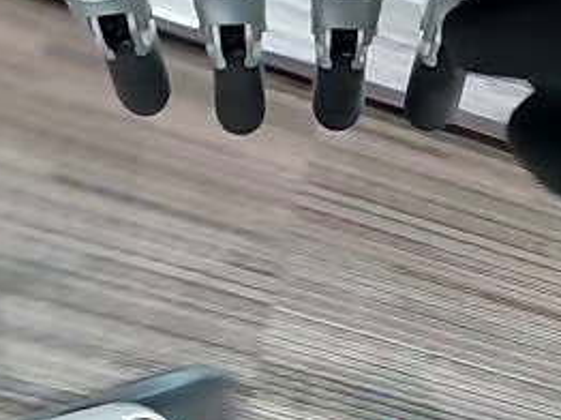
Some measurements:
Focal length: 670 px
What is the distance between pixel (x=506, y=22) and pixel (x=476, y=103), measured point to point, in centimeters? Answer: It's about 64.8 centimeters.
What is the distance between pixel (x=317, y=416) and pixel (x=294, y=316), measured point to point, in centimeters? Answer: It's about 9.0 centimeters.
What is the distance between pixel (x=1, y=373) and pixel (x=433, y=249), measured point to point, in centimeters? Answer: It's about 39.5 centimeters.
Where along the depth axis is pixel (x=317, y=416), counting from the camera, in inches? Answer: Approximately 22.6 inches.
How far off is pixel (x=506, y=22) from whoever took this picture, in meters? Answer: That's 0.063 meters.
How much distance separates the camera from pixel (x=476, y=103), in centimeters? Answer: 67.9 centimeters, roughly.
